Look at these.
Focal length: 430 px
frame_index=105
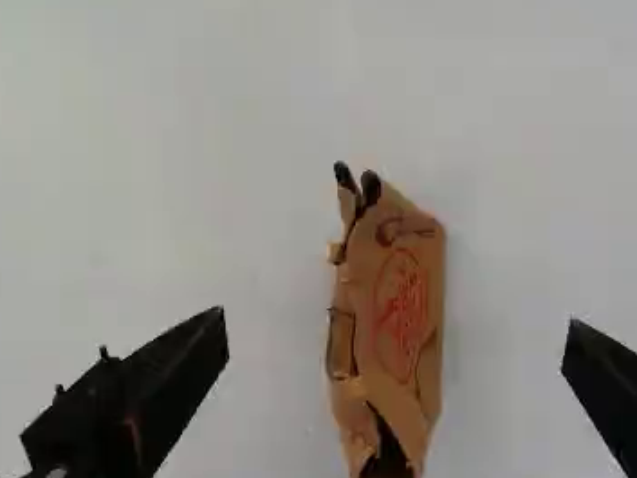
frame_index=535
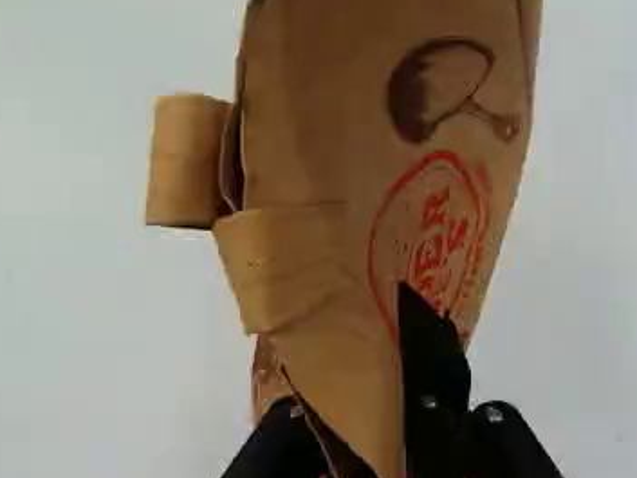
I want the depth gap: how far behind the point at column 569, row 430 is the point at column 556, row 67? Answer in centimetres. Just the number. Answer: 23.2
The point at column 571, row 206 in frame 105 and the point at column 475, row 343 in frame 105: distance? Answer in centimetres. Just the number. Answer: 31.0
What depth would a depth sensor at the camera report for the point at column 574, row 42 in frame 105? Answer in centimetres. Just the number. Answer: 77.3
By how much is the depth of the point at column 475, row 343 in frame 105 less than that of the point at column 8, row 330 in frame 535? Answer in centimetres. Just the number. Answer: 22.2
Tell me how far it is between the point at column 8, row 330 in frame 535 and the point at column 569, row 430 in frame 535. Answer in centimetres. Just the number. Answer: 109.8
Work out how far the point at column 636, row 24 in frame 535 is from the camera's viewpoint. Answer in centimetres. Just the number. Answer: 99.4
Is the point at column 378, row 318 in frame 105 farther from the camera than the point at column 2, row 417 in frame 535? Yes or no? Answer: No
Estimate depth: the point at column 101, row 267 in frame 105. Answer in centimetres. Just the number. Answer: 84.1
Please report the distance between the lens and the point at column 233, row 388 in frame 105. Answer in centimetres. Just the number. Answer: 77.8
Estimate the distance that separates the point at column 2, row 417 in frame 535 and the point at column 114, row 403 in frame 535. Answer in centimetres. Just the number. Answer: 20.0
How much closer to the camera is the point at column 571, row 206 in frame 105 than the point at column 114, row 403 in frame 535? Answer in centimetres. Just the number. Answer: 15.3
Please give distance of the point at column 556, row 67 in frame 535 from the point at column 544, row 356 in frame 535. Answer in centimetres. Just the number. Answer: 70.6
